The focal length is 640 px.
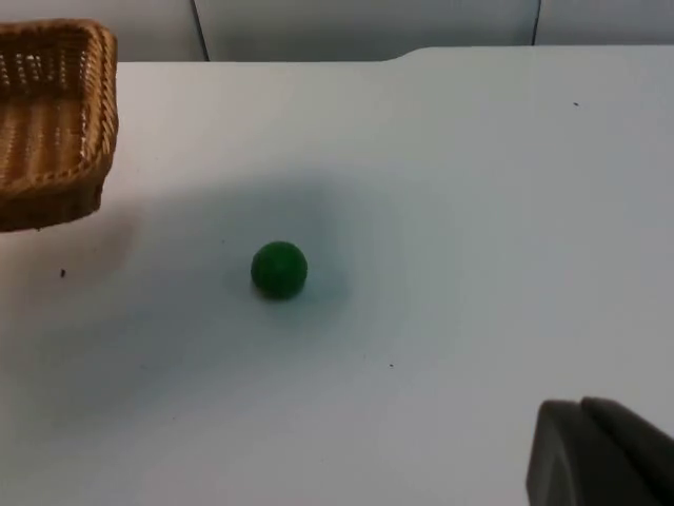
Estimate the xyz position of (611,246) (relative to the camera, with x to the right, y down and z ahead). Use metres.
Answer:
(0.225, -0.021, 0.528)

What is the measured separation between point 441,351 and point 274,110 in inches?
13.72

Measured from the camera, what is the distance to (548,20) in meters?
0.751

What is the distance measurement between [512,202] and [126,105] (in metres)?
0.426

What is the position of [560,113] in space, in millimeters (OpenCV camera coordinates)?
(227, -160, 654)

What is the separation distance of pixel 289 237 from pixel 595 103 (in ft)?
1.156

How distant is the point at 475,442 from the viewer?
421 mm

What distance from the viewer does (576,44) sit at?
30.34 inches

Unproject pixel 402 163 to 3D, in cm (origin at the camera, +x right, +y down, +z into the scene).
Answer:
(6.4, -10.3, 61.6)

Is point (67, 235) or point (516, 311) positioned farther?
point (67, 235)

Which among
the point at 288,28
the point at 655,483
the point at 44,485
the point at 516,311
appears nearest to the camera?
the point at 655,483

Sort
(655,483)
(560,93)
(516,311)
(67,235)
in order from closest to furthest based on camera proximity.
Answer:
1. (655,483)
2. (516,311)
3. (67,235)
4. (560,93)

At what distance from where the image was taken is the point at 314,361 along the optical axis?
0.471m

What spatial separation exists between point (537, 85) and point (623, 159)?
0.458 feet

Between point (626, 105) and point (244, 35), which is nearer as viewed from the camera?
point (626, 105)

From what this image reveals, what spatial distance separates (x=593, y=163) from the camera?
1.965 feet

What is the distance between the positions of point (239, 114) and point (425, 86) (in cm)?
20.3

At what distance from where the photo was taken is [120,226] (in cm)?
57.9

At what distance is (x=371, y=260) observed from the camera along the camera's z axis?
1.750ft

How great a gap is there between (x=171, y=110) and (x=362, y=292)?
334mm

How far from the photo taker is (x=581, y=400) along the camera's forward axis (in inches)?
16.66

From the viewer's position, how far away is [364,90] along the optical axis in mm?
703

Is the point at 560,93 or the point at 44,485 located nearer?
the point at 44,485
